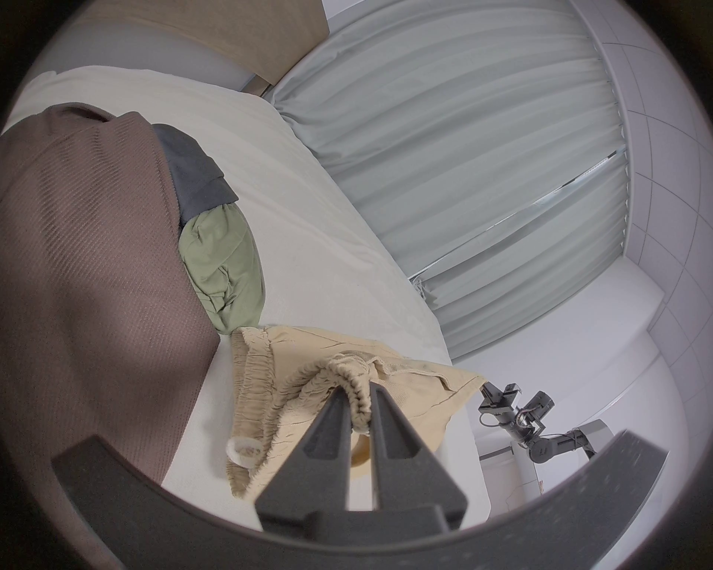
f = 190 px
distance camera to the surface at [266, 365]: 152mm
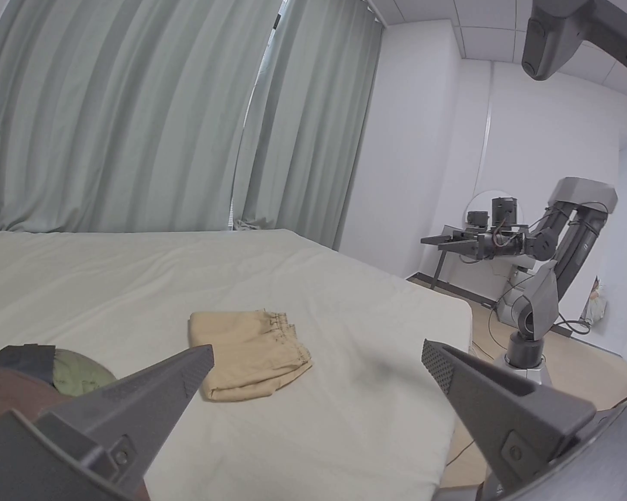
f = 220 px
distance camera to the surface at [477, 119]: 2051mm
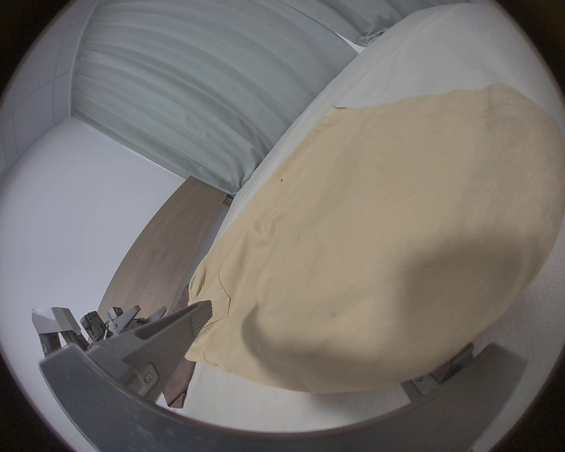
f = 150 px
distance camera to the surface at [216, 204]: 1224mm
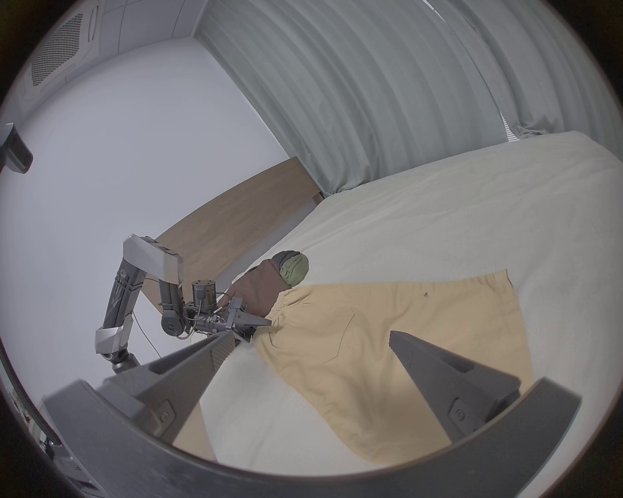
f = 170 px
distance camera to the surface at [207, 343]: 69mm
